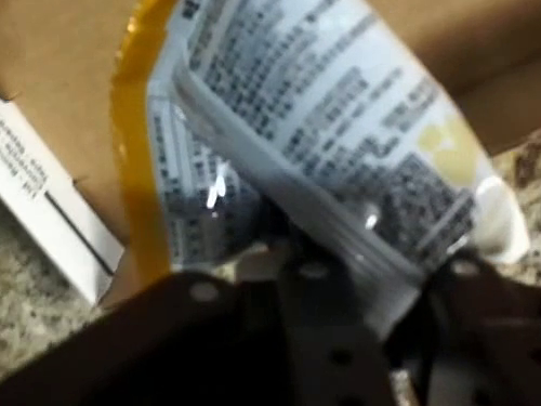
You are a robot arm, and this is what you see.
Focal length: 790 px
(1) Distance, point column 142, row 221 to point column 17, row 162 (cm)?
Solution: I get 17.6 centimeters.
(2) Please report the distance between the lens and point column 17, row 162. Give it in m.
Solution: Maybe 0.298 meters.
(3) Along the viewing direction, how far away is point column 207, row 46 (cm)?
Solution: 12.4 centimeters or so.
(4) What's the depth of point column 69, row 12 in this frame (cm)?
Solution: 28.4 centimeters or so.
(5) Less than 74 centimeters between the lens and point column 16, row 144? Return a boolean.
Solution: True
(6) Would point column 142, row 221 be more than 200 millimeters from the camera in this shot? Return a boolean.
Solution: False
